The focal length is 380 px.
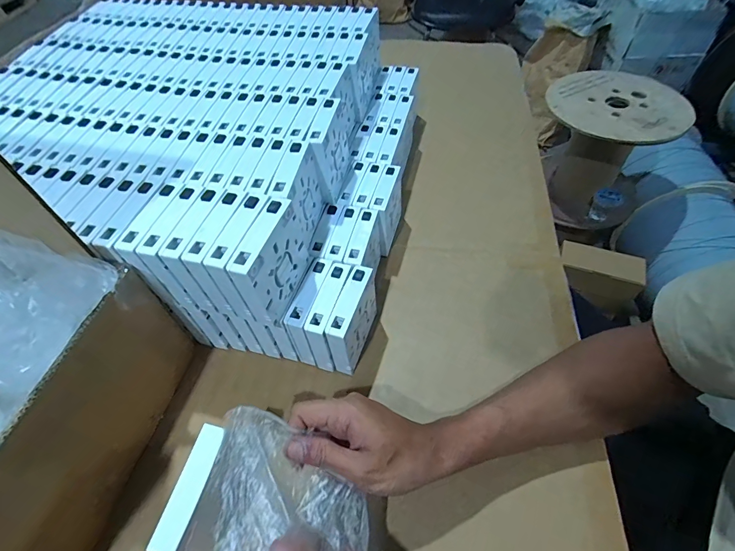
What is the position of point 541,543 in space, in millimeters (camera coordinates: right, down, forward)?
(145, 223, 317)

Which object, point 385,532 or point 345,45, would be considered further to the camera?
point 345,45

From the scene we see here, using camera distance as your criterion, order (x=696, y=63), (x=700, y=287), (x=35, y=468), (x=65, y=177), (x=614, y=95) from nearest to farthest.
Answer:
1. (x=35, y=468)
2. (x=700, y=287)
3. (x=65, y=177)
4. (x=614, y=95)
5. (x=696, y=63)

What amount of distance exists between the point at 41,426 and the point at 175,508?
0.365 ft

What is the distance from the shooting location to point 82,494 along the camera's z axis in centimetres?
31.0

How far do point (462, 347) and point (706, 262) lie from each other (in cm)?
101.7

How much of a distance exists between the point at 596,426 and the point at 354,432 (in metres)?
0.209

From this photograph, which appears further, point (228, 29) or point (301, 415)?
point (228, 29)

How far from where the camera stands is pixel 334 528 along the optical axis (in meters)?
0.281

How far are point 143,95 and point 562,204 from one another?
1.135m

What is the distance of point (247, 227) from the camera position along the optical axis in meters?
0.322

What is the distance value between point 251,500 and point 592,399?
0.287 meters

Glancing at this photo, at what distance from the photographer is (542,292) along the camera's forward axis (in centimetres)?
46.3

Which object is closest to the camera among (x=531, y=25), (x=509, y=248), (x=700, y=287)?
(x=700, y=287)

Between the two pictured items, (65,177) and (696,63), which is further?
(696,63)

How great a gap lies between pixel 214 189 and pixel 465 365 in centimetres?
31.6

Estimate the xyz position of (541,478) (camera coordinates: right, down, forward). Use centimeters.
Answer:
(15.6, 18.2, 34.2)

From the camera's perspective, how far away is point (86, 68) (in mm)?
512

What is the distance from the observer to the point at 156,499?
358mm

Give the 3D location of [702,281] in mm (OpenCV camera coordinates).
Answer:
(277, 5, 316)

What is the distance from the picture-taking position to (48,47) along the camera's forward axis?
0.550m

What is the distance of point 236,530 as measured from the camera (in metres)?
0.269

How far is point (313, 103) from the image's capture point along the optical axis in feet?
1.431
